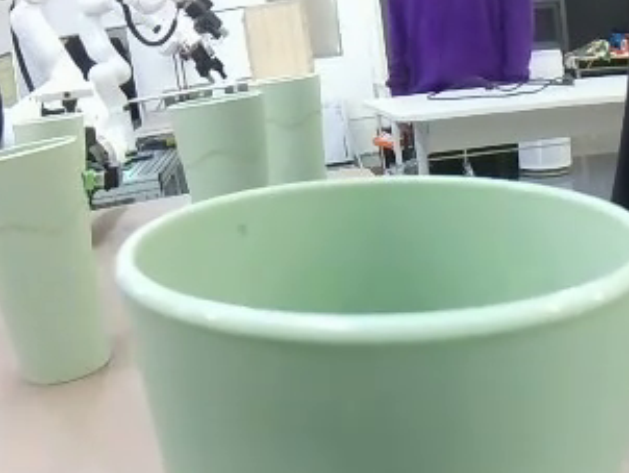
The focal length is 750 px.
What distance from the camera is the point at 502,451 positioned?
73 millimetres

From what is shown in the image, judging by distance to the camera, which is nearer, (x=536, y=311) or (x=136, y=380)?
(x=536, y=311)

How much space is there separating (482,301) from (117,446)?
1.047ft

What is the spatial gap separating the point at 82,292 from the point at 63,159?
9.2cm

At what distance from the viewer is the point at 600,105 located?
6.036 ft

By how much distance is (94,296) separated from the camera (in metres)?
0.50

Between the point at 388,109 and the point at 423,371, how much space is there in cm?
204.9

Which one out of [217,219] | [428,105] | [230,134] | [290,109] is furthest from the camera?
[428,105]

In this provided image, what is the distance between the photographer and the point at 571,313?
71 millimetres

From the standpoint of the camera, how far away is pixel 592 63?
635.0 centimetres

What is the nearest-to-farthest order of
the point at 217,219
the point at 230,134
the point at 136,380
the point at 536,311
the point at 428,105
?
the point at 536,311, the point at 217,219, the point at 136,380, the point at 230,134, the point at 428,105

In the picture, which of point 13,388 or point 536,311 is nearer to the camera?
point 536,311

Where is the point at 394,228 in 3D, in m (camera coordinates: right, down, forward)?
(0.014, -0.002, 0.133)

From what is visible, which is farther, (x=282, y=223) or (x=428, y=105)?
(x=428, y=105)

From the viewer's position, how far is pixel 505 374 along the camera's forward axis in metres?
0.07

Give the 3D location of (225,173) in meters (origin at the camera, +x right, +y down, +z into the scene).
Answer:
(-0.079, -0.056, 0.658)

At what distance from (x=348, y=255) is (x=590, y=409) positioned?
6.4cm

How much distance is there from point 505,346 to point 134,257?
54 millimetres

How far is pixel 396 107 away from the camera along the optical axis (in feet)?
6.96

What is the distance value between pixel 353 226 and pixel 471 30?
2.21 meters

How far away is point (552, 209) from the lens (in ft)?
0.38

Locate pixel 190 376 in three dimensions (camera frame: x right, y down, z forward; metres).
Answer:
(-0.014, 0.015, 0.080)

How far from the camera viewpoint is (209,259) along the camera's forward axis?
0.400ft
